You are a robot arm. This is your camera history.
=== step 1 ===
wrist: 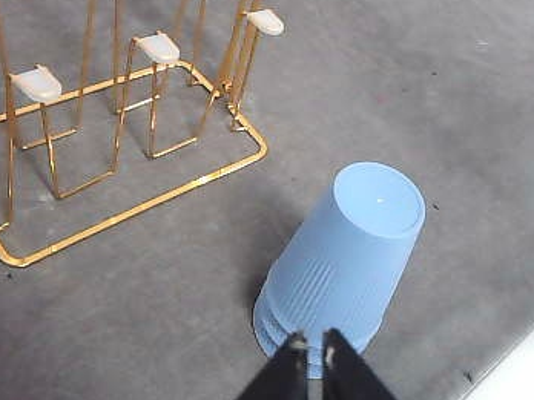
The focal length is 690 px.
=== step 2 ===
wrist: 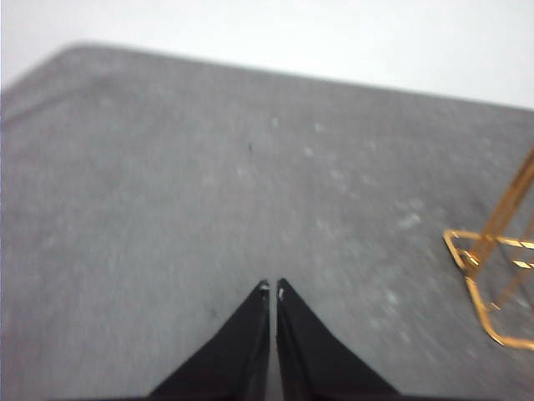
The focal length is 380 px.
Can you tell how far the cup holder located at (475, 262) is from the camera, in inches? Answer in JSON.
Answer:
{"estimate_in": 13.7}
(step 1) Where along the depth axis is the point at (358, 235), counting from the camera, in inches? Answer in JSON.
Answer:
{"estimate_in": 14.9}
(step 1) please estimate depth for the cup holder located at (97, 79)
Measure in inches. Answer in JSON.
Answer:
{"estimate_in": 24.3}
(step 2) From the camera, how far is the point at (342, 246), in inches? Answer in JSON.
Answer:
{"estimate_in": 14.7}
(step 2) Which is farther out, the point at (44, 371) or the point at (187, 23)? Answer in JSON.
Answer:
{"estimate": "point at (187, 23)"}
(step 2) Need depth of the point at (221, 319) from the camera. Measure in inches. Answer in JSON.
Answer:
{"estimate_in": 11.5}
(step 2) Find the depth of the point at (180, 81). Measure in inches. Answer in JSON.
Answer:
{"estimate_in": 25.0}
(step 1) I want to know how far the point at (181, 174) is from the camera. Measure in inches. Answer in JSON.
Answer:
{"estimate_in": 22.4}
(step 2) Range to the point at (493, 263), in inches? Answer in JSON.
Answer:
{"estimate_in": 14.9}
